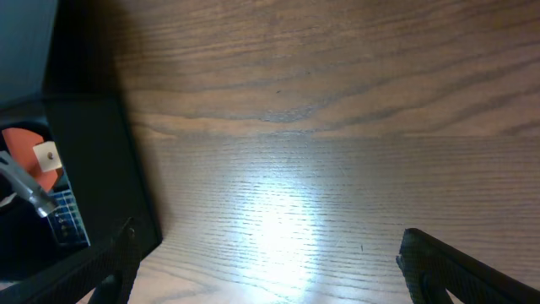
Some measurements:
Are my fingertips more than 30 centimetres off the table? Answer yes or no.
No
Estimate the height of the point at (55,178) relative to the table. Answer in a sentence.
It's 1.8 centimetres up.
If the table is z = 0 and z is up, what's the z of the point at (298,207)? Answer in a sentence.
It's 0.0 centimetres up.
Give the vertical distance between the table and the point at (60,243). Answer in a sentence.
Its height is 1.6 centimetres.
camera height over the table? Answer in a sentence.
It's 24.2 centimetres up.
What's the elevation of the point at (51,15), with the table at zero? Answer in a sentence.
It's 4.8 centimetres up.
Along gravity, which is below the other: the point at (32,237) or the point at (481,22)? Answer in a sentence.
The point at (481,22) is lower.
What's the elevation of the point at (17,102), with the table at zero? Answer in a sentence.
It's 8.2 centimetres up.
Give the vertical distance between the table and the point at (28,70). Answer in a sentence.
It's 6.9 centimetres up.
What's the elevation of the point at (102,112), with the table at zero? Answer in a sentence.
Its height is 2.9 centimetres.
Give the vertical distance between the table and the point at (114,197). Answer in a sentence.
It's 4.5 centimetres up.
